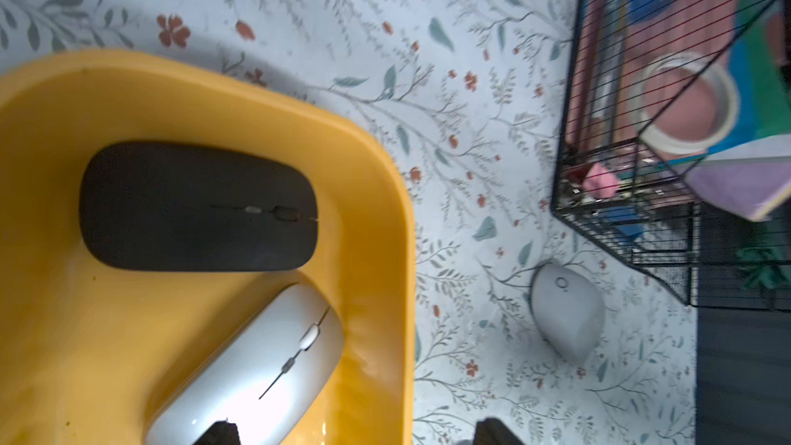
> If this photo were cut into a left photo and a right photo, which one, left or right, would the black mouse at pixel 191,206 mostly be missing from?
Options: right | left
right
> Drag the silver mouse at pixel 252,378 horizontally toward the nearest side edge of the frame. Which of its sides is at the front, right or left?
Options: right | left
left
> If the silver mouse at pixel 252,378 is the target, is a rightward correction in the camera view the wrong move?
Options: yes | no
yes
